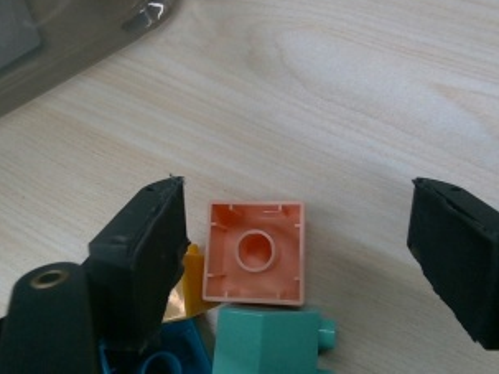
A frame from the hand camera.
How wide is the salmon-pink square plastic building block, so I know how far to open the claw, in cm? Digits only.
3.1

